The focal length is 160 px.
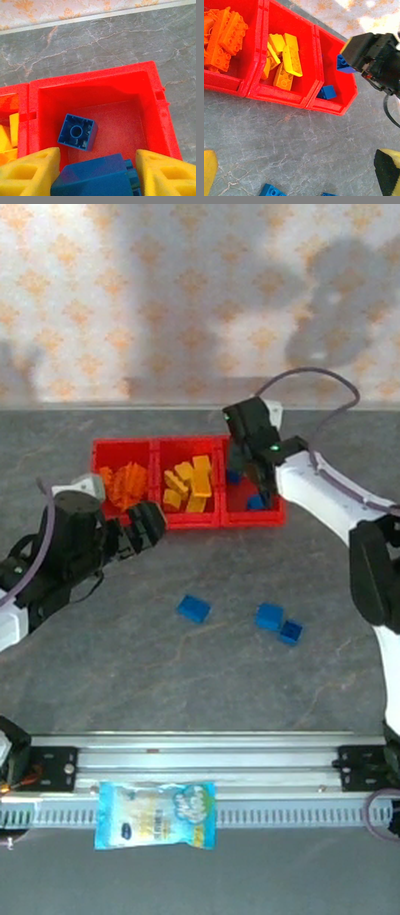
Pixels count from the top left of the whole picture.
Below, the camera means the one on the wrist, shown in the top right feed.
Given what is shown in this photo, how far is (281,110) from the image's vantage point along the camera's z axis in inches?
12.74

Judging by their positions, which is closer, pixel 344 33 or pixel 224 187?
pixel 224 187

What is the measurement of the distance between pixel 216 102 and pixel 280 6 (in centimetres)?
20.8

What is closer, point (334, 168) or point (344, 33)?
point (334, 168)

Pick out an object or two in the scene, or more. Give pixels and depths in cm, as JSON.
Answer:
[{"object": "containers", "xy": [251, 90], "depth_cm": 25.0}]

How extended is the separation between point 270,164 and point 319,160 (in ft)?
0.39

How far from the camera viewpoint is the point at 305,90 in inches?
12.34

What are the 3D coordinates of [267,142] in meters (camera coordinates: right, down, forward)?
(-0.063, 0.080, 0.284)

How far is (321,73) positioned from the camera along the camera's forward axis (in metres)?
0.31

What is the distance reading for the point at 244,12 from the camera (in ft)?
0.94

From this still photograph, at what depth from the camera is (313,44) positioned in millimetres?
328

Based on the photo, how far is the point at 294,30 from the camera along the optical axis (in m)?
0.35

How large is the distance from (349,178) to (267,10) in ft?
1.32

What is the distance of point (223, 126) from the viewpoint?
0.25 m

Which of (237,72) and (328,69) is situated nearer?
(237,72)

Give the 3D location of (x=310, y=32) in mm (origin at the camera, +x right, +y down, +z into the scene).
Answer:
(17, -139, 341)

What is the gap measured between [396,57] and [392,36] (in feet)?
0.10

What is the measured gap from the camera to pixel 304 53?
0.34m
